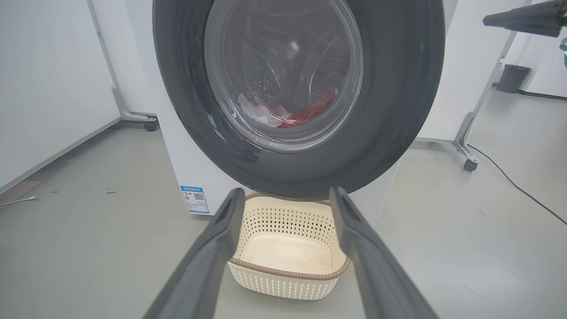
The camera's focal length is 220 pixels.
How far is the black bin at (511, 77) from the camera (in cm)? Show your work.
Actual size ≈ 29.7 cm
Endpoints: (505, 91), (518, 66)
Size in the image = sqrt((518 - 505)^2 + (91 - 66)^2) = 28 px
Distance from the camera = focal length * actual size / size in the image = 220 * 29.7 / 28 = 233.4 cm
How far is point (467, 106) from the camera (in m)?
1.004
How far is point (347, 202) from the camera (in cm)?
8.9
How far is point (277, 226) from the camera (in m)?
0.644
